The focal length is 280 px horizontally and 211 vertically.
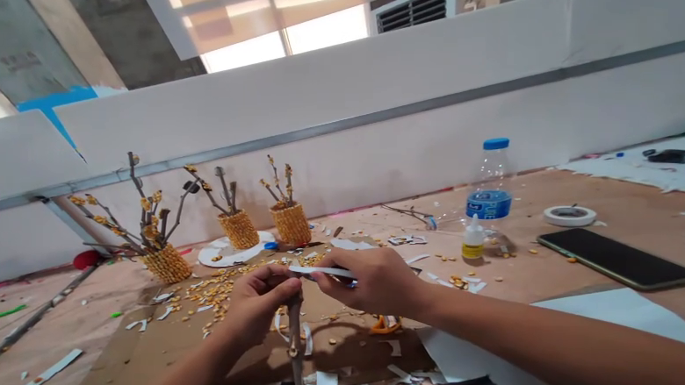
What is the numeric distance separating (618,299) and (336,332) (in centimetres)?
33.4

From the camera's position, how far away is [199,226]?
2.508 ft

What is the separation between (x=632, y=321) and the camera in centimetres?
29.9

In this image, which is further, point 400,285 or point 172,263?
point 172,263

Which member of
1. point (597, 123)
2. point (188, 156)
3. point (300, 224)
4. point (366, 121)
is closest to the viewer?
point (300, 224)

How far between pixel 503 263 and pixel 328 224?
39.9 centimetres

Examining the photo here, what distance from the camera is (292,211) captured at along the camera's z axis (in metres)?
0.604

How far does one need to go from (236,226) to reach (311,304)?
1.075 ft

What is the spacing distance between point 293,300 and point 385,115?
2.213 feet

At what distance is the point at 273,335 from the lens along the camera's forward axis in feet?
1.142

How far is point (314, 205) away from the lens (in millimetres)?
821

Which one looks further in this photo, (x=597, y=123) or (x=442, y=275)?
(x=597, y=123)

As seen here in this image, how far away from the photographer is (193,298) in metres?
0.467

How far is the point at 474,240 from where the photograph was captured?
1.585 ft

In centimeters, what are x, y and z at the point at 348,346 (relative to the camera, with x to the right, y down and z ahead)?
(1.1, 26.2, 31.4)

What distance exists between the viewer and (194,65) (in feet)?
12.552

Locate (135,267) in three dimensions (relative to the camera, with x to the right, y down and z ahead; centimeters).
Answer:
(-58.3, 27.0, 67.2)

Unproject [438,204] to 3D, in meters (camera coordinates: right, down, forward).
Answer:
(0.251, 0.049, 0.794)

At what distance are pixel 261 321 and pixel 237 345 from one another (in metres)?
0.044

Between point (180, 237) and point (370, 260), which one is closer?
point (370, 260)

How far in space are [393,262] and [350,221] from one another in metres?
0.463

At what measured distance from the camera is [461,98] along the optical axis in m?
0.837

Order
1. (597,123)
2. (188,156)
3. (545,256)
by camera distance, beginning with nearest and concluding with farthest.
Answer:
(545,256), (188,156), (597,123)
